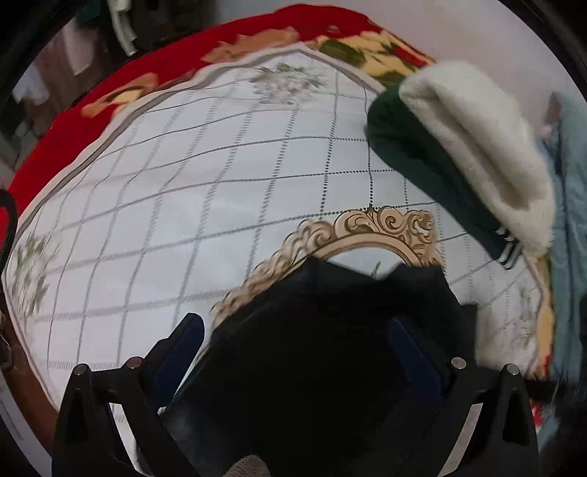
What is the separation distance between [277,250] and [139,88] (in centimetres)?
39.3

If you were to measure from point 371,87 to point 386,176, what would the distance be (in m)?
0.223

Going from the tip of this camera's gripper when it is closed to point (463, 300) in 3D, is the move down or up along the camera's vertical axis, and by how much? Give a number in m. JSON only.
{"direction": "down", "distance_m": 0.038}

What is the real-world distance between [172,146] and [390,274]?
0.291 meters

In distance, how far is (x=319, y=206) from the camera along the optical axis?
0.773 ft

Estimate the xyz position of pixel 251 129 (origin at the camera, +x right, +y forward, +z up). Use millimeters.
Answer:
(-54, 249, 144)

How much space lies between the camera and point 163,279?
185 millimetres

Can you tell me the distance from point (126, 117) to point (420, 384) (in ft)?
1.396

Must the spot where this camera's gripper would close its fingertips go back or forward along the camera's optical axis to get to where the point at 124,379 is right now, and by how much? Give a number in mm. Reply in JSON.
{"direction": "back", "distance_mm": 84}

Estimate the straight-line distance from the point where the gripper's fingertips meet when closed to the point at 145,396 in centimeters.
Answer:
9.7

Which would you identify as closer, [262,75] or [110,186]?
[110,186]

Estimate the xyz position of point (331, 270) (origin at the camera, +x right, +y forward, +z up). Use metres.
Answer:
(0.034, 0.210, -0.022)

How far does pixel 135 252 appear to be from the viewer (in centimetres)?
18.5

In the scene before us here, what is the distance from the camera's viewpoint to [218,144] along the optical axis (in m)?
0.235

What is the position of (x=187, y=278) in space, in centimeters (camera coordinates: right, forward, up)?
(-9.9, 19.1, -2.9)

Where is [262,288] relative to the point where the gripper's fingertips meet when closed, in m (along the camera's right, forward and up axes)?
(-0.029, 0.071, -0.003)

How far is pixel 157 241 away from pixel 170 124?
167 mm

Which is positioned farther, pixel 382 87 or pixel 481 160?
pixel 382 87

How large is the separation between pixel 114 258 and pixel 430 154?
15.73 inches

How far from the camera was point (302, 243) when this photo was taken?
0.724 feet

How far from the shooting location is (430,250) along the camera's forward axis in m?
0.249

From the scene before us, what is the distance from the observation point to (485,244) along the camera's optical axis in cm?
26.6

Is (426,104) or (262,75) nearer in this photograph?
(426,104)

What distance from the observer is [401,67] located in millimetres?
426

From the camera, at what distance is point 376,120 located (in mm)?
262
